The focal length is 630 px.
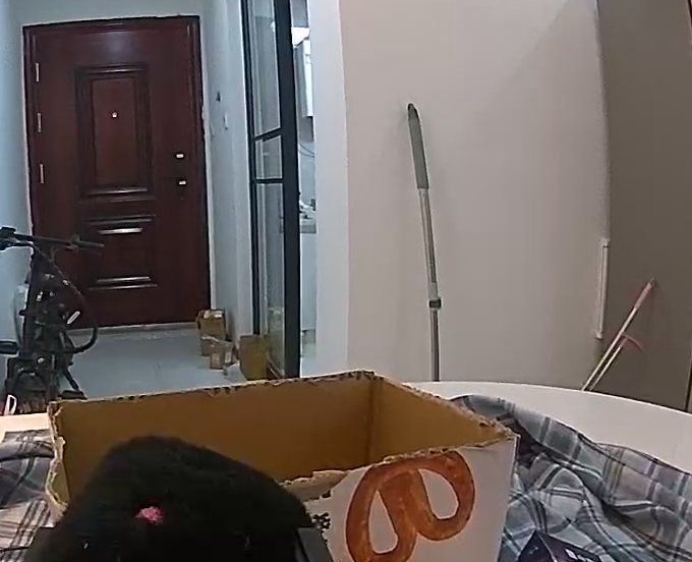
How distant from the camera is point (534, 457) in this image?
1.521 feet

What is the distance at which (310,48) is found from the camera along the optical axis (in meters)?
1.893

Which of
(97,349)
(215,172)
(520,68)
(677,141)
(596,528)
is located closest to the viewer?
(596,528)

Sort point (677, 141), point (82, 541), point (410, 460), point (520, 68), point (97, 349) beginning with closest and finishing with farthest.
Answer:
point (82, 541)
point (410, 460)
point (677, 141)
point (520, 68)
point (97, 349)

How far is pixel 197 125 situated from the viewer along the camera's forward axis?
13.646 feet

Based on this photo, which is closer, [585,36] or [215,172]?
[585,36]

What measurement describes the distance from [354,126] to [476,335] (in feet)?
2.333

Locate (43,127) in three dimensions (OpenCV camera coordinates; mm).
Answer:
(-1959, -1099, 3786)

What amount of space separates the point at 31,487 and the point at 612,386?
1.986 meters

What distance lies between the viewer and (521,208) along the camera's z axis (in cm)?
190.3

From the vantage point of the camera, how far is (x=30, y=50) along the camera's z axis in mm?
3676

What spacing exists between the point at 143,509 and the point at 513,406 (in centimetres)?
43.4

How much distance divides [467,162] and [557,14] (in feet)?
2.153

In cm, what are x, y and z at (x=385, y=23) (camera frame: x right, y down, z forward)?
(14.6, -73.2, 169.4)

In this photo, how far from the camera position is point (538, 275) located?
6.413 feet

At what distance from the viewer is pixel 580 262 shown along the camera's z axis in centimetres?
201.3

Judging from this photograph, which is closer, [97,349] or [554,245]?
[554,245]

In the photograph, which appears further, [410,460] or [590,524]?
[590,524]

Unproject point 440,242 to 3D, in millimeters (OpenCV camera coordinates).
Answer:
(277, -114, 1816)

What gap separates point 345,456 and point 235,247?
132.01 inches

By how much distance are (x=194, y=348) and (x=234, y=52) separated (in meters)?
1.792

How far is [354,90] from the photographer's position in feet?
5.529

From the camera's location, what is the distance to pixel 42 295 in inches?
90.76
